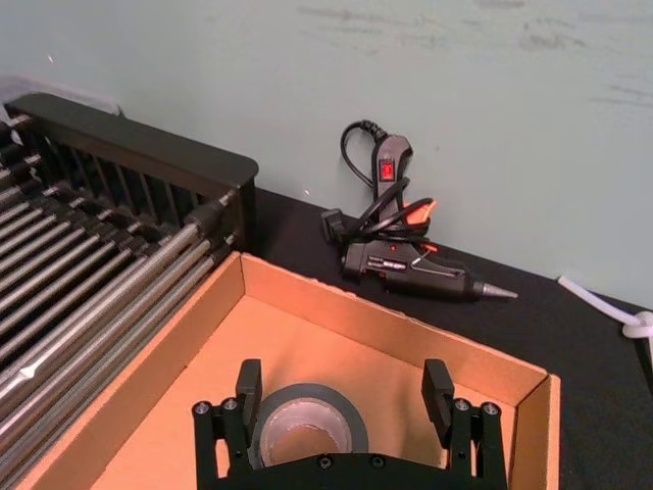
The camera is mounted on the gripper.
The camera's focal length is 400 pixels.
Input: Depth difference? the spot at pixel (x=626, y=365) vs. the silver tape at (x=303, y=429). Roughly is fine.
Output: Roughly 39 millimeters
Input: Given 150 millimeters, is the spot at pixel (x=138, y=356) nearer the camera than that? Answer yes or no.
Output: No
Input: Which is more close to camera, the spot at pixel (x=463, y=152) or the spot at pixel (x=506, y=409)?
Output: The spot at pixel (x=506, y=409)
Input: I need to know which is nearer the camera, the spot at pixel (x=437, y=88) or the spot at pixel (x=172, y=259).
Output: The spot at pixel (x=172, y=259)
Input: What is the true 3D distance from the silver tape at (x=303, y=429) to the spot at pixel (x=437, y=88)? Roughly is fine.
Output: Roughly 223 millimeters
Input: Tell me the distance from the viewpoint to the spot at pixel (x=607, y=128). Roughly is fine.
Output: Roughly 231 millimeters
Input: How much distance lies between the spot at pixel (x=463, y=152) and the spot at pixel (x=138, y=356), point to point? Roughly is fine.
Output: Roughly 238 millimeters
